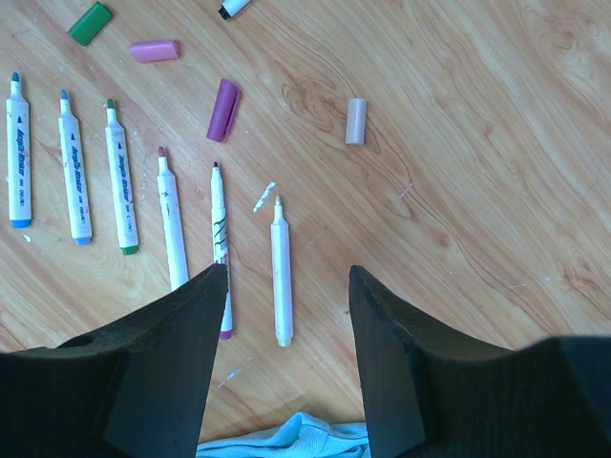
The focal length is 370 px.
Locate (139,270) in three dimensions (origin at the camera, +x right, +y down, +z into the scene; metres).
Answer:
(-0.126, 0.034, 0.285)

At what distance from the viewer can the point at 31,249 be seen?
0.286m

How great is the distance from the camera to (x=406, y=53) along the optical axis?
0.255m

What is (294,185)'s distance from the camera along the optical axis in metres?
0.271

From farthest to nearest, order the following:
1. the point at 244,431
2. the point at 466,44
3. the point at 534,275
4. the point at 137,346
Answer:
the point at 244,431 → the point at 534,275 → the point at 466,44 → the point at 137,346

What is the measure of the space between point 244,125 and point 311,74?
0.059 m

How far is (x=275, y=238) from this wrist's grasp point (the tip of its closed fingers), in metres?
0.121

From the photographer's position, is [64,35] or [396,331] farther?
[64,35]

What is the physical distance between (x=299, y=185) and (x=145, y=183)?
0.375ft

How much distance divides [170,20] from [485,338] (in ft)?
1.078

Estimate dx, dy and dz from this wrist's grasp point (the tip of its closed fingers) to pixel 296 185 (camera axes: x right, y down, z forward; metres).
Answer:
(0.002, -0.049, 0.122)

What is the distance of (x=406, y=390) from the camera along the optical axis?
71mm

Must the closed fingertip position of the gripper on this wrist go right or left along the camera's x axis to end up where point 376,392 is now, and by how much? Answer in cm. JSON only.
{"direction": "right", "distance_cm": 2.6}

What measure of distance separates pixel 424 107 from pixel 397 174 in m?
0.050

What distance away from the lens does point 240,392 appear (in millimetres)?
297

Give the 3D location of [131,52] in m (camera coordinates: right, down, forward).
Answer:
(-0.121, -0.123, 0.260)

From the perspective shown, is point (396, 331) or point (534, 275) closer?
point (396, 331)

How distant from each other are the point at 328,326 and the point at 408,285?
0.068 meters

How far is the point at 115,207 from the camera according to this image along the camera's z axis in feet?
0.885

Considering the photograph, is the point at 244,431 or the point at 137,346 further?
the point at 244,431

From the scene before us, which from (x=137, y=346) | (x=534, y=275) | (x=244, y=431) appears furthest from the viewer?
(x=244, y=431)

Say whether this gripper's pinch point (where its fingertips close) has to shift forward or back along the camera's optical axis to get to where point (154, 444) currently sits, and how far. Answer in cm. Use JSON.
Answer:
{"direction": "back", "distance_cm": 6.9}

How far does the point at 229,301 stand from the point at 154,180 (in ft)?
0.349

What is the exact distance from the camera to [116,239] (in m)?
0.282

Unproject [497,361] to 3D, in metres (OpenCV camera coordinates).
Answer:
(0.023, 0.016, 0.042)

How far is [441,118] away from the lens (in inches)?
10.27

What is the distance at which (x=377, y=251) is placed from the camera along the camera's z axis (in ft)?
0.906
